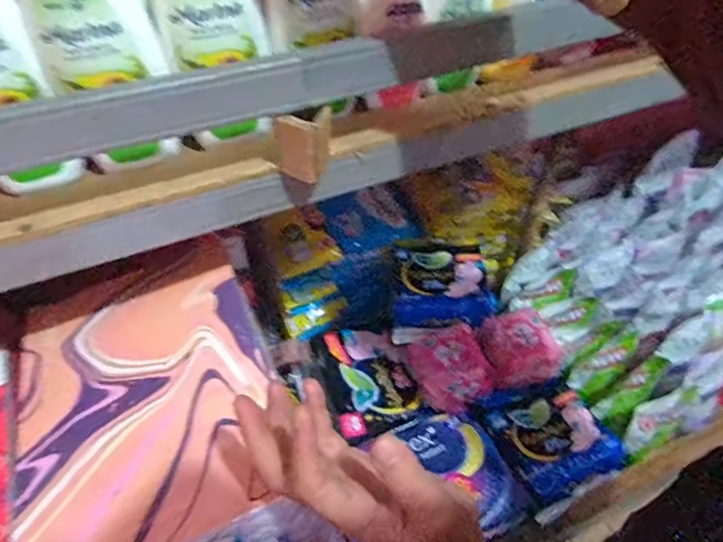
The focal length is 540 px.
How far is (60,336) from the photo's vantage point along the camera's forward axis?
43.4cm

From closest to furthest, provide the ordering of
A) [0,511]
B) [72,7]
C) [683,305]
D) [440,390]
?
[72,7], [0,511], [440,390], [683,305]

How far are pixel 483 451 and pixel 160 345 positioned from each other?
14.97 inches

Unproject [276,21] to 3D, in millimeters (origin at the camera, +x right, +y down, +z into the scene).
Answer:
(-56, -164, 352)

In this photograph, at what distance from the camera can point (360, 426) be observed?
2.116 ft

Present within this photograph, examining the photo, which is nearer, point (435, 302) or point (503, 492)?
point (503, 492)

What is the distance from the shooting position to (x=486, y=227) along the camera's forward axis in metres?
0.783

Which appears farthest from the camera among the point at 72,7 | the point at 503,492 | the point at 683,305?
the point at 683,305

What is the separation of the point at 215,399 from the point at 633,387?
518 millimetres

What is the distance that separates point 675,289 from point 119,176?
712 millimetres

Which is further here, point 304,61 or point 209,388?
point 209,388

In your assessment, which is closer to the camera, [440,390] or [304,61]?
[304,61]

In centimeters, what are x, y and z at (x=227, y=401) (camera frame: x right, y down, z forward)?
(-9.4, 9.1, 37.6)

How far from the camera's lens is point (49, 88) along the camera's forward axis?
334 millimetres

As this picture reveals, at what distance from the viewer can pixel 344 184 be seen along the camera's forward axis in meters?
0.408

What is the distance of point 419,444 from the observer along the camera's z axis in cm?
61.9

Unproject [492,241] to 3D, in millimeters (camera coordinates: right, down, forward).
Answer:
(199, -44, 815)

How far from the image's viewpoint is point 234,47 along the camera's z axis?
352 millimetres

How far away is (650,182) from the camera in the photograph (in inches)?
32.24

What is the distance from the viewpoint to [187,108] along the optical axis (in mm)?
316

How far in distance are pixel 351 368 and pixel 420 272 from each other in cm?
15.5

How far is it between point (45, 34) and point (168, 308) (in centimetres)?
21.7

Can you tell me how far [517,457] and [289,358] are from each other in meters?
0.290
